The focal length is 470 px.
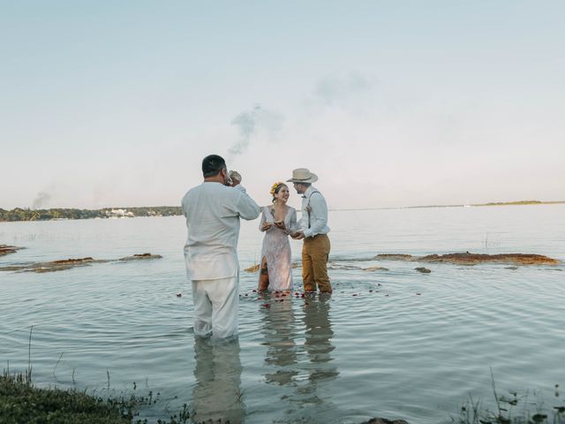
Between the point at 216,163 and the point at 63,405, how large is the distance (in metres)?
3.69

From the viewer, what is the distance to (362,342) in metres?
7.57

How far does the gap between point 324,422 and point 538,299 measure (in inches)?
324

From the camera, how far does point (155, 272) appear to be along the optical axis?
19891 mm

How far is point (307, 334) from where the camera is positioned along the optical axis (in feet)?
26.9

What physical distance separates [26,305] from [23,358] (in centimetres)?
553

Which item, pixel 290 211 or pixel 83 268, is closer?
pixel 290 211

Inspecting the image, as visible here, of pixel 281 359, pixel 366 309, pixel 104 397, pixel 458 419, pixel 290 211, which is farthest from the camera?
pixel 290 211

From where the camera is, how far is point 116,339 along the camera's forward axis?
27.1ft

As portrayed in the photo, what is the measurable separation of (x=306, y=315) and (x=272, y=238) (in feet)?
9.80

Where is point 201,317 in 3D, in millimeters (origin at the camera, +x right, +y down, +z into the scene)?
(-1265, 1652, 7434)

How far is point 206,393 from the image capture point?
5512 mm

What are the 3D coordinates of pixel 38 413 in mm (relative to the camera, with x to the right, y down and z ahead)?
(-2315, 1913, 4504)

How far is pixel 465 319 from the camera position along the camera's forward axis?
9016 millimetres

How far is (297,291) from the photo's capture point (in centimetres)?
1278

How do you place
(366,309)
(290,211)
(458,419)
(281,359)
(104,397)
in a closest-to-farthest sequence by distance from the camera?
1. (458,419)
2. (104,397)
3. (281,359)
4. (366,309)
5. (290,211)

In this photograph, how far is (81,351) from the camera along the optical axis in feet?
24.8

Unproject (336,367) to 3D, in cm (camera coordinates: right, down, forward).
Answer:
(72, 207, 633)

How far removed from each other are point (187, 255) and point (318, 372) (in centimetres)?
256

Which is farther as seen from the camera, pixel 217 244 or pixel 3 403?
pixel 217 244

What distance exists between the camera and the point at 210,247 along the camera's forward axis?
6945 millimetres

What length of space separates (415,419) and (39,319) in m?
8.65

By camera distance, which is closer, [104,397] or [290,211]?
[104,397]
